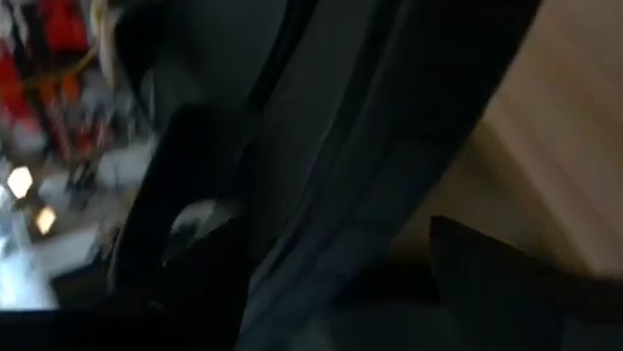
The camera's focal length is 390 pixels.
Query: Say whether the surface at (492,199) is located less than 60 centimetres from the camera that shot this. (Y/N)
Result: Y
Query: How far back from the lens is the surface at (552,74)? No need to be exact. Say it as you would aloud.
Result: twenty-four centimetres
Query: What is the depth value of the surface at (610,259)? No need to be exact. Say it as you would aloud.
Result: twenty-four centimetres
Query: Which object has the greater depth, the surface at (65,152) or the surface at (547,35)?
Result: the surface at (65,152)
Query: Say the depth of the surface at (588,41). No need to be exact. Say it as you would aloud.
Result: twenty-two centimetres
